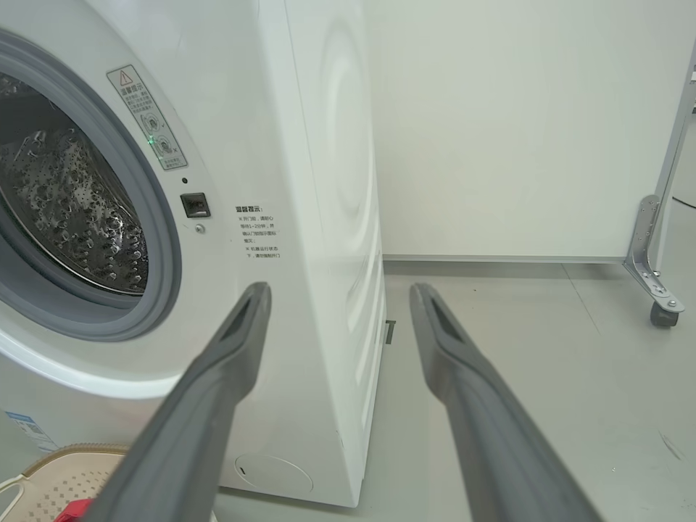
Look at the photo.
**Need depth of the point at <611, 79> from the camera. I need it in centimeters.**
It's about 75.5 centimeters away.

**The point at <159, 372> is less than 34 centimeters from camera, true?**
No

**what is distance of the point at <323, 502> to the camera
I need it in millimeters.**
Looks like 506 millimeters.

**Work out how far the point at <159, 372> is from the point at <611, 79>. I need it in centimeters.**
I get 98.3 centimeters.

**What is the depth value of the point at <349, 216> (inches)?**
About 18.3 inches from the camera.

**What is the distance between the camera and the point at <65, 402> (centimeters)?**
About 47.7 centimeters.

